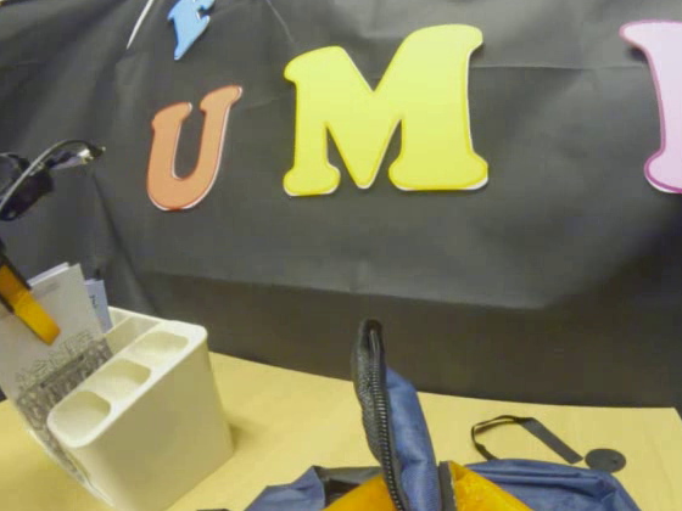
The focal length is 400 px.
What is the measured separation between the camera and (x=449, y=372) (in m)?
0.550

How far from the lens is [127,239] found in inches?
37.97

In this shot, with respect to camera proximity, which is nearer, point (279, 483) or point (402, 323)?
point (279, 483)

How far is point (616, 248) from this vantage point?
39.1 centimetres

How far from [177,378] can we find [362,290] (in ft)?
1.040

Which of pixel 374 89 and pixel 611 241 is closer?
pixel 611 241

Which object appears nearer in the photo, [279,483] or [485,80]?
[279,483]

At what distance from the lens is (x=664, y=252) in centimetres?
35.5

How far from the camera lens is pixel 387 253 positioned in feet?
1.883

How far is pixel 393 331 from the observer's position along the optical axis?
578mm

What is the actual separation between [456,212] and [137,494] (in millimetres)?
559

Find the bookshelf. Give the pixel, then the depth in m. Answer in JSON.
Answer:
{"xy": [141, 419], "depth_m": 0.328}

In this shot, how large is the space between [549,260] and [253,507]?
18.65 inches

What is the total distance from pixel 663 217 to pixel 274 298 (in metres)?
0.624

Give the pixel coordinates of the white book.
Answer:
[33,375]

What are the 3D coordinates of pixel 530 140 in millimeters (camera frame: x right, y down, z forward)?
(238, -179, 449)

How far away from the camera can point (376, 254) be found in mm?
584

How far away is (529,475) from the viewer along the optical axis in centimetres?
27.8

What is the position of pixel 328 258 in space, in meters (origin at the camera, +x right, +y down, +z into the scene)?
(-0.021, 0.005, 0.632)

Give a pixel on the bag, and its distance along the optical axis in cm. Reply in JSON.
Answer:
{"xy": [549, 499], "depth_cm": 24.7}
